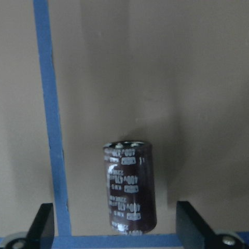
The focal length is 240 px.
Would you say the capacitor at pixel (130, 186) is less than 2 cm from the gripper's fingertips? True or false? false
